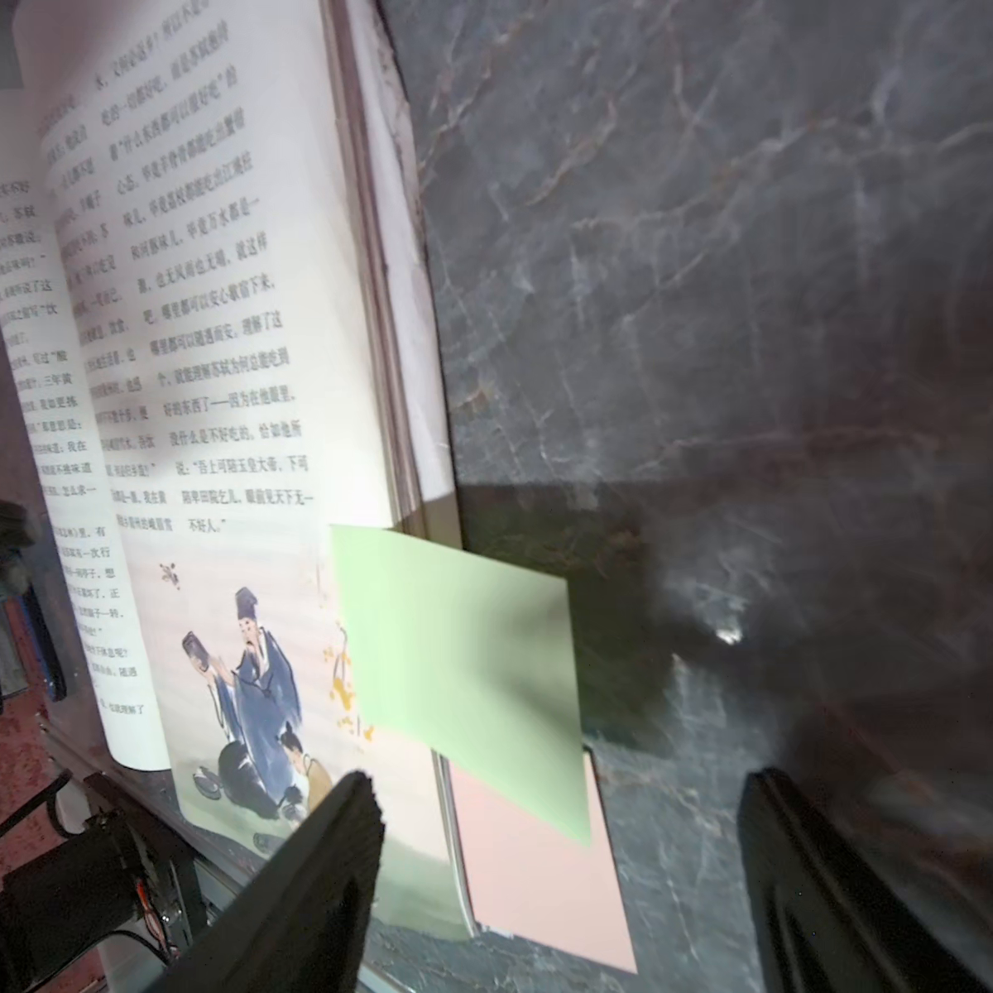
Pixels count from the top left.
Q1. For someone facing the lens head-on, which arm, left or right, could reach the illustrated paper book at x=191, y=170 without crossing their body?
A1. right

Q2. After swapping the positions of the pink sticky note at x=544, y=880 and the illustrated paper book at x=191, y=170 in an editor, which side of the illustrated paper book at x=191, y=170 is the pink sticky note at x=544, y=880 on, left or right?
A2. left

